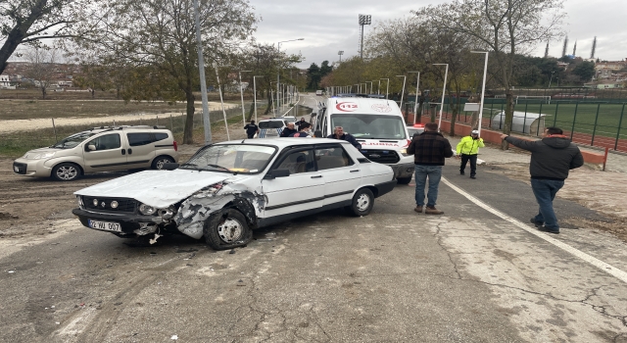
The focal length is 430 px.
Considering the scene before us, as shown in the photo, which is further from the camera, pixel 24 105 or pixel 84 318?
pixel 24 105

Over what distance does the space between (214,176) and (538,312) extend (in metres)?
4.01

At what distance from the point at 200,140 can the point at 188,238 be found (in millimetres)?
20558

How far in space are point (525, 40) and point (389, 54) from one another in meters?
16.4

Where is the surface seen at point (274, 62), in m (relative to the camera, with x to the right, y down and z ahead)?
(-4.09, -11.53, 45.53)

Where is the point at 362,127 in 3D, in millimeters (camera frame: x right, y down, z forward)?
(1326, -1168, 11555)

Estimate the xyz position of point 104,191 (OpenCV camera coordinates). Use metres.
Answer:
(-2.60, 0.25, 5.37)

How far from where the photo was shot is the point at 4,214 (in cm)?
820

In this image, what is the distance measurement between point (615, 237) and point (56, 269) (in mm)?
7997

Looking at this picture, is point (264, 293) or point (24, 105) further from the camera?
point (24, 105)

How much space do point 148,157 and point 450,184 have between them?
9.24 m

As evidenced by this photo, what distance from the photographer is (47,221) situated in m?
7.71

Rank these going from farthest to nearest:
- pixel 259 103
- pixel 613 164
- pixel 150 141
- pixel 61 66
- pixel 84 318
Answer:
pixel 259 103 → pixel 61 66 → pixel 613 164 → pixel 150 141 → pixel 84 318

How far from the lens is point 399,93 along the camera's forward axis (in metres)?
48.9

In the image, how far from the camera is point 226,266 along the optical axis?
503 centimetres

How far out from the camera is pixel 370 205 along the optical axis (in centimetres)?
789

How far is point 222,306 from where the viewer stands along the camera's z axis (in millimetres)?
3988

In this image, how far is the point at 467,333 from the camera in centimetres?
352

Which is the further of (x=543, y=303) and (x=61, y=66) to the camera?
(x=61, y=66)

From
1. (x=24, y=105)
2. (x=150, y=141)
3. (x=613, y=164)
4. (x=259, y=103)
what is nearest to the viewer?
(x=150, y=141)

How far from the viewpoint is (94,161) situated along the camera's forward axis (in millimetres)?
12594

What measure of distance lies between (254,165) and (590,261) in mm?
4575

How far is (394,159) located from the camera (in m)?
10.7
